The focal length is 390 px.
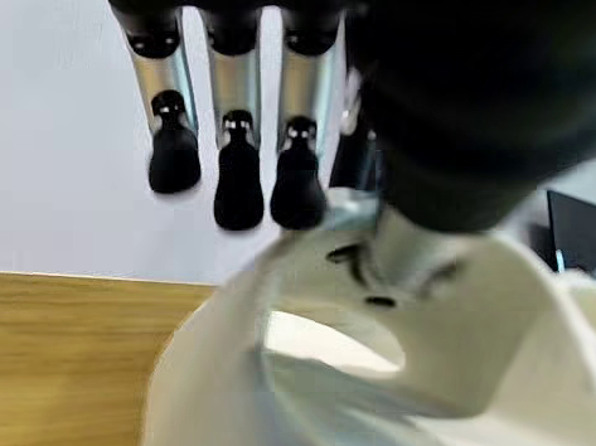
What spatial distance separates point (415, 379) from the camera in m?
0.116

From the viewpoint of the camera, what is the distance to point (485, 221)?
63 mm

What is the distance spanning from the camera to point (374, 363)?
115 mm

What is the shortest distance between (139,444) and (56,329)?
0.049m

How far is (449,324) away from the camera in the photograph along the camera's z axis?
11.1 cm

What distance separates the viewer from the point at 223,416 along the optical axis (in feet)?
0.265

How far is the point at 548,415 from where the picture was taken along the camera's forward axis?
3.83 inches

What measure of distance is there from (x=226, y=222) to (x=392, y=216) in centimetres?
6.1

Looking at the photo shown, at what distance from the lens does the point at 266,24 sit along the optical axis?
1.004 ft

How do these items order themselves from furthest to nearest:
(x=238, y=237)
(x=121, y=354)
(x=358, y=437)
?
(x=238, y=237), (x=121, y=354), (x=358, y=437)

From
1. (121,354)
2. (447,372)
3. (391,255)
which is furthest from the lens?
(121,354)

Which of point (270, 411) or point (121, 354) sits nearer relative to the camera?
point (270, 411)

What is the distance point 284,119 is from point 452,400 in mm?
89

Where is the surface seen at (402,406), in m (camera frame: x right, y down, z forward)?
(0.028, 0.049, 0.105)

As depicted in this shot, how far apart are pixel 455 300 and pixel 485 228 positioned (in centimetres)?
4.9

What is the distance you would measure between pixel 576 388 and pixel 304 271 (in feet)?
0.245

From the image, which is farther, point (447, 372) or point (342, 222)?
point (447, 372)

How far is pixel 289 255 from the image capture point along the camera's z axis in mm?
85

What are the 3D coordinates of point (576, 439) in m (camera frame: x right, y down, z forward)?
(0.067, 0.052, 0.093)

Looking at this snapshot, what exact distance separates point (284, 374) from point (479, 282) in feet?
0.196

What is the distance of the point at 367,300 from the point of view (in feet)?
0.363

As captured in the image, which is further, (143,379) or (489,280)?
(143,379)

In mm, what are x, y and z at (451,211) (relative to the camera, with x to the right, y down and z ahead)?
(25, -2, 63)
